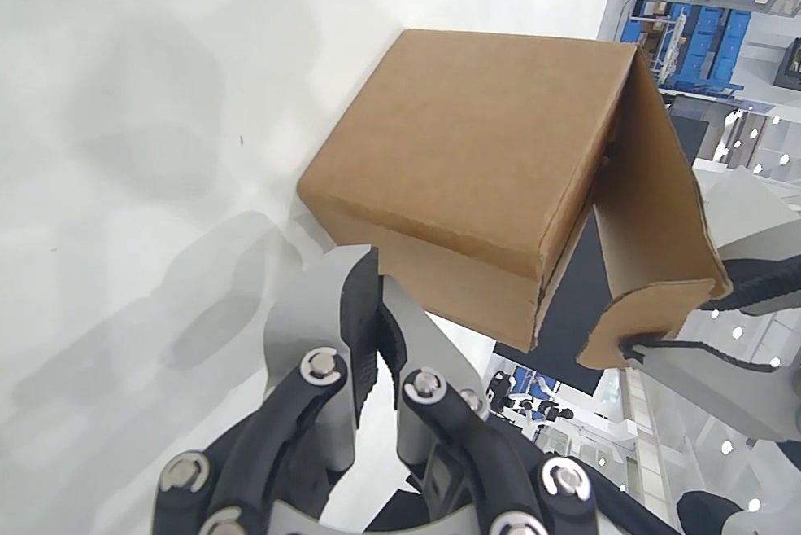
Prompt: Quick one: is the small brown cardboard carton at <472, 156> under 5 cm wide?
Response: No.

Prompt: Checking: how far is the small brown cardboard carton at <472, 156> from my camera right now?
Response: I'd say 0.110 m.

